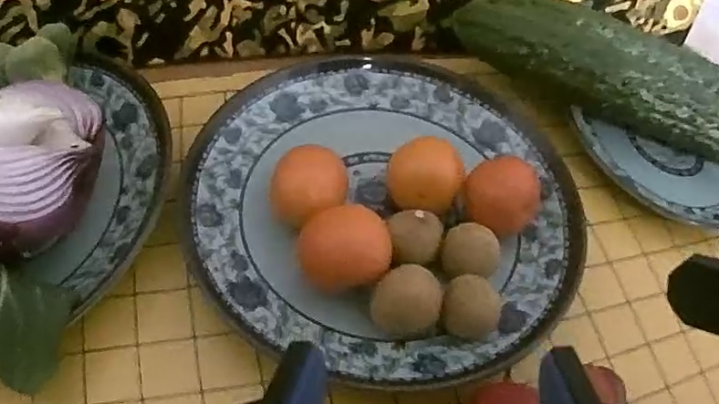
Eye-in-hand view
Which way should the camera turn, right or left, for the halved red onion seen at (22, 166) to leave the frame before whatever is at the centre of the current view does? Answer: right
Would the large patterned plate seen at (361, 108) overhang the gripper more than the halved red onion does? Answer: yes
